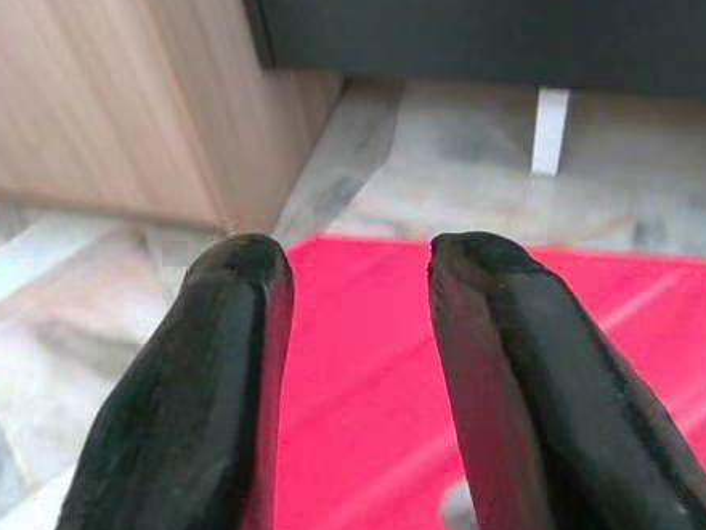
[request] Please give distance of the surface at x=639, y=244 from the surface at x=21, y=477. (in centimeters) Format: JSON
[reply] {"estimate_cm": 81.9}
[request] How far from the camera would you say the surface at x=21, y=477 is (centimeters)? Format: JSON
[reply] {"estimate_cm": 75.7}
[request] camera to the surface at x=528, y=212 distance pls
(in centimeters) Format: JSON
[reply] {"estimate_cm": 91.1}
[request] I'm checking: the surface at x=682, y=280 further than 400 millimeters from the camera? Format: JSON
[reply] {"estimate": false}
